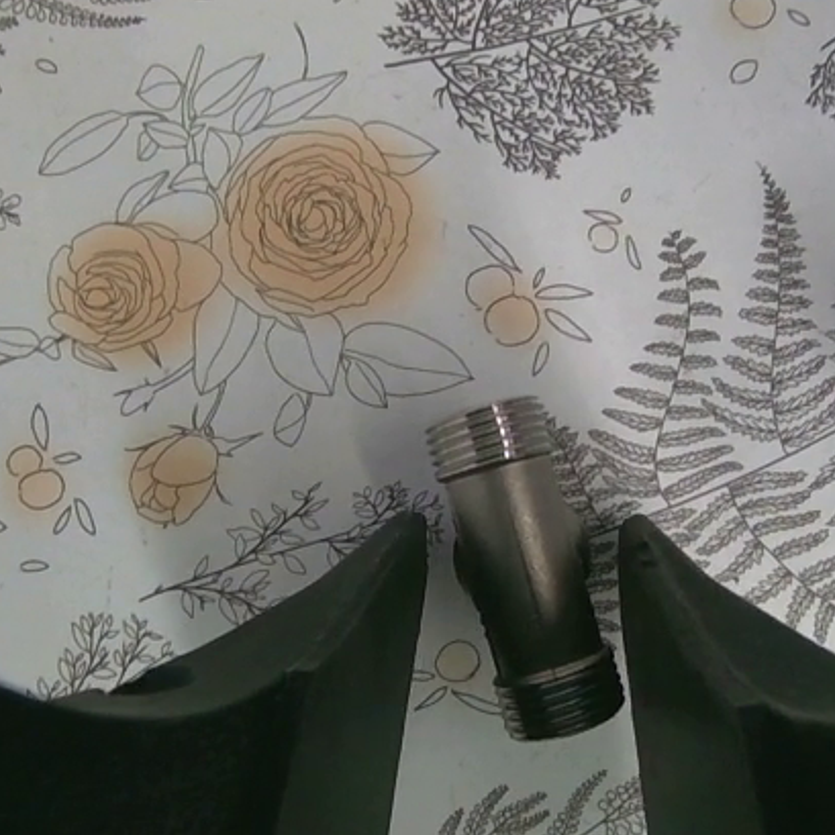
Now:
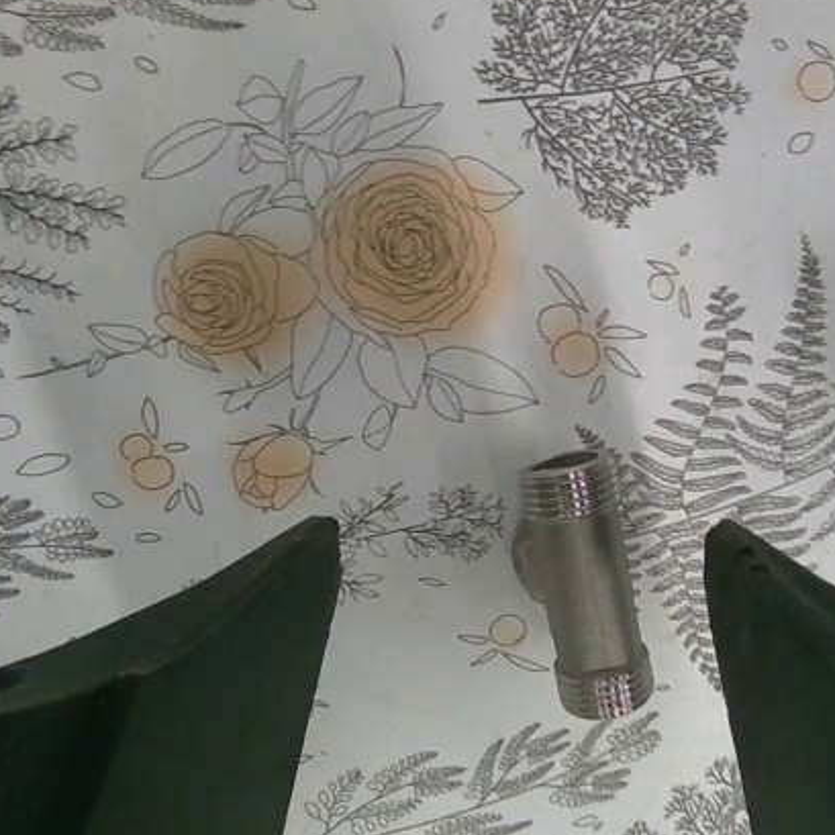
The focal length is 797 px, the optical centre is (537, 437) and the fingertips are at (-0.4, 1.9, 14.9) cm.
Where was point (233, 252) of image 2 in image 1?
[131, 241]
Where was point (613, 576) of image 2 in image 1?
[550, 549]
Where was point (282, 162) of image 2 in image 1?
[183, 146]
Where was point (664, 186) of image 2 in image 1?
[595, 131]
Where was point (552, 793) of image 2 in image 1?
out of view
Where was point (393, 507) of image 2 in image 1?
[311, 513]
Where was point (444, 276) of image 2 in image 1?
[357, 247]
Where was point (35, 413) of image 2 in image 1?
out of view
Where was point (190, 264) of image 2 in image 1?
[86, 258]
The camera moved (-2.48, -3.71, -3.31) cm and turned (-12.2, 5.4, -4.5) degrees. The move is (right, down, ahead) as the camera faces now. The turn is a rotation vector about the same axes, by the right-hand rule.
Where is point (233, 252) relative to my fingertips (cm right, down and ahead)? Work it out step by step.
Match in image 1: (131, 241)
Lens distortion: small
With the camera's turn undone = (131, 241) rotated by (12.2, -5.4, 4.5) degrees = (16, -10)
Shift in y = -10 - 252 = -262 px
Pixels from centre = -10 - 437 = -447 px
Depth = (focal length * move down - pixels from centre * move ahead) / shift = (797 * (-3.71) - (-447) * (-3.31)) / (-262) = (-2956.87 - 1479.57) / (-262) = -4436.44 / (-262) = 16.9 cm
Right of the camera = (x - centre x) * depth / focal length = (233 - 537) * 16.9 / 797 = -6.4 cm
Down from the camera = (y - centre y) * depth / focal length = (252 - 437) * 16.9 / 797 = -3.9 cm
From the fingertips = (right, down, depth) - fingertips = (-6.4, -3.9, 16.9) - (-0.4, 1.9, 14.9) = (-6.0, -5.8, 2.0) cm
Between the fingers? no
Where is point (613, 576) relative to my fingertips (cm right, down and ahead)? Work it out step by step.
Match in image 1: (550, 549)
Lens distortion: small
With the camera's turn undone = (550, 549) rotated by (12.2, -5.4, 4.5) degrees = (473, 376)
Shift in y = 376 - 576 = -200 px
Pixels from centre = 376 - 437 = -61 px
Depth = (focal length * move down - pixels from centre * move ahead) / shift = (797 * (-3.71) - (-61) * (-3.31)) / (-200) = (-2956.87 - 201.91) / (-200) = -3158.78 / (-200) = 15.8 cm
Right of the camera = (x - centre x) * depth / focal length = (613 - 537) * 15.8 / 797 = 1.5 cm
Down from the camera = (y - centre y) * depth / focal length = (576 - 437) * 15.8 / 797 = 2.8 cm
From the fingertips = (right, down, depth) - fingertips = (1.5, 2.8, 15.8) - (-0.4, 1.9, 14.9) = (1.9, 0.9, 0.9) cm
Between the fingers? maybe
